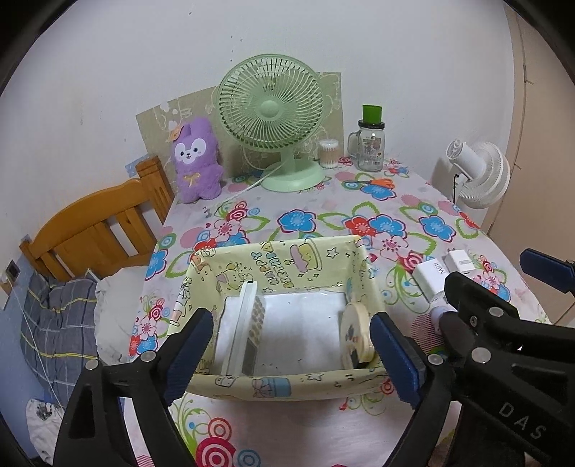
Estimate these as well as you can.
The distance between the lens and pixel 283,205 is 48cm.
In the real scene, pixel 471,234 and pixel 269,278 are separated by 42cm, point to point.
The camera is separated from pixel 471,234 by 34cm.
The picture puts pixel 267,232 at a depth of 41cm.
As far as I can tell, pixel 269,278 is 27cm from the camera.
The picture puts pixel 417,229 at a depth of 37cm.
